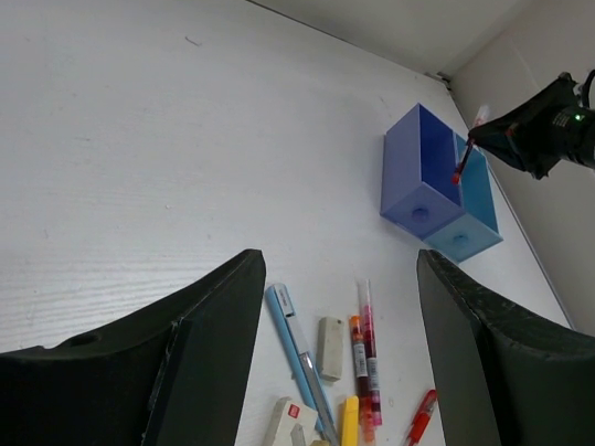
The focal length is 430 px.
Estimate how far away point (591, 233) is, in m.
0.78
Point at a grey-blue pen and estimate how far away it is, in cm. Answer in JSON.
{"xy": [293, 342], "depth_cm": 35.7}
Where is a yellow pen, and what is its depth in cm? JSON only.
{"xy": [350, 442], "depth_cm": 34.4}
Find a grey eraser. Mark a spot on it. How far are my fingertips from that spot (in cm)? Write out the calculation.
Where the fingertips would meet: pixel (339, 257), depth ≈ 14.9 cm
Grey eraser: pixel (330, 337), depth ≈ 38.0 cm
Ahead = object depth - fingertip depth = 38.0 - 14.9 = 23.1 cm
Right of the fingertips ≈ -1.7 cm
Down from the fingertips ≈ 9.5 cm
Straight-line distance = sqrt(ahead^2 + right^2 + down^2) = sqrt(23.1^2 + (-1.7)^2 + 9.5^2) = 25.0 cm
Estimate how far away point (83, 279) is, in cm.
28.4
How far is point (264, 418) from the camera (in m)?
0.32
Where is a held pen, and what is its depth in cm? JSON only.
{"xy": [466, 155], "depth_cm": 54.7}
